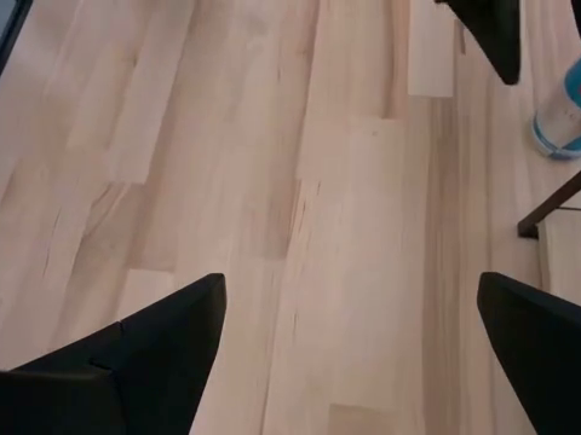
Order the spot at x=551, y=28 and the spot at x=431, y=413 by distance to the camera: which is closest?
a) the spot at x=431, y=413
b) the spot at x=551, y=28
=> a)
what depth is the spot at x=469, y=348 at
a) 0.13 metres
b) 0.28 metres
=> b)
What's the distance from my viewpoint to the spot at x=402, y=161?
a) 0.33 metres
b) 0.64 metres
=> a)
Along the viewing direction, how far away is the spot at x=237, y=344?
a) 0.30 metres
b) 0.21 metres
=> a)
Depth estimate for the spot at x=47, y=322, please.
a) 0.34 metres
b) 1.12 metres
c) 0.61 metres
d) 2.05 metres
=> a)
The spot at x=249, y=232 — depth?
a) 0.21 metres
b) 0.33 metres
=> b)
